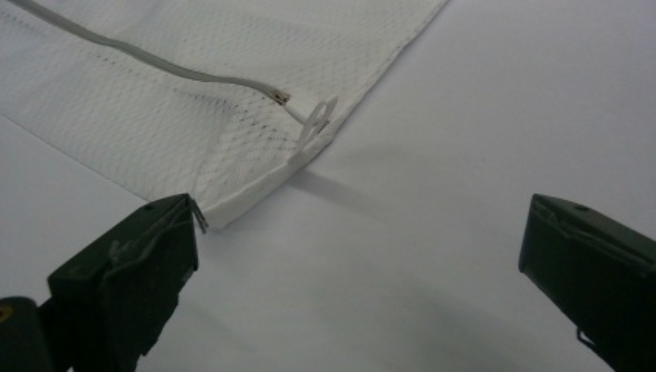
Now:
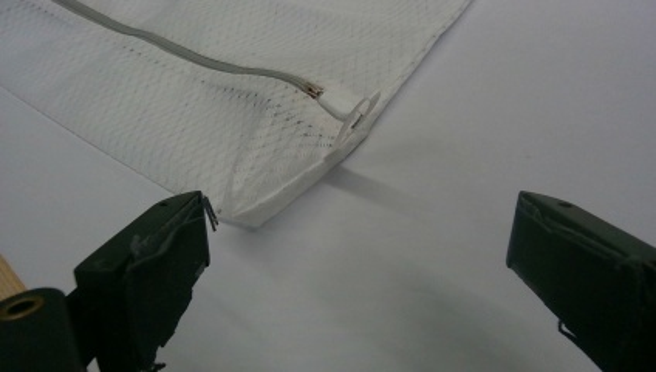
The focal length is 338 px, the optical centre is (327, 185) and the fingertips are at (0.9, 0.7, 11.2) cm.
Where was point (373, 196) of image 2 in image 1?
[340, 198]
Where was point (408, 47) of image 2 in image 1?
[374, 57]
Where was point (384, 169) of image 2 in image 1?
[348, 172]
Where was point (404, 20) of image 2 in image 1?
[371, 33]
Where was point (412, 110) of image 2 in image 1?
[376, 116]
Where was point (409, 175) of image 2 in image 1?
[372, 178]
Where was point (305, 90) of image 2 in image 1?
[272, 97]
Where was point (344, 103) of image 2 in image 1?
[308, 108]
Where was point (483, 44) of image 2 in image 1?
[446, 54]
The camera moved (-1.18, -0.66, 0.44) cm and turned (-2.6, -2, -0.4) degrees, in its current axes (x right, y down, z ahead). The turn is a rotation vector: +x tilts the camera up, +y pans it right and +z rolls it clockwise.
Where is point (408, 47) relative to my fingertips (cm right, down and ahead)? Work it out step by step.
Match in image 1: (374, 57)
Lens distortion: small
Without the rotation = (374, 57) rotated by (2.6, 2, 0.4) degrees = (388, 39)
Shift in x = 388 - 408 = -20 px
Pixels from centre = 388 - 327 = 61 px
Depth = (focal length × move right - pixels from centre × move ahead) / shift = (338 × (-1.18) - 61 × 0.44) / (-20) = (-398.84 - 26.84) / (-20) = -425.68 / (-20) = 21.3 cm
Right of the camera = (x - centre x) × depth / focal length = (408 - 327) × 21.3 / 338 = 5.1 cm
Down from the camera = (y - centre y) × depth / focal length = (47 - 185) × 21.3 / 338 = -8.7 cm
From the fingertips = (right, down, depth) - fingertips = (5.1, -8.7, 21.3) - (0.9, 0.7, 11.2) = (4.2, -9.4, 10.1) cm
Would closing now pinch that exact spot? no
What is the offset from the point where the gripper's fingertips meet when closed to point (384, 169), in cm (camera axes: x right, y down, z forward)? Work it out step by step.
Match in image 1: (348, 172)
Lens distortion: small
Without the rotation = (348, 172) rotated by (2.6, 2, 0.4) degrees = (360, 157)
Shift in x = 360 - 384 = -24 px
Pixels from centre = 360 - 327 = 33 px
Depth = (focal length × move right - pixels from centre × move ahead) / shift = (338 × (-1.18) - 33 × 0.44) / (-24) = (-398.84 - 14.52) / (-24) = -413.36 / (-24) = 17.2 cm
Right of the camera = (x - centre x) × depth / focal length = (384 - 327) × 17.2 / 338 = 2.9 cm
Down from the camera = (y - centre y) × depth / focal length = (169 - 185) × 17.2 / 338 = -0.8 cm
From the fingertips = (right, down, depth) - fingertips = (2.9, -0.8, 17.2) - (0.9, 0.7, 11.2) = (2.0, -1.5, 6.0) cm
Would closing now pinch that exact spot? no
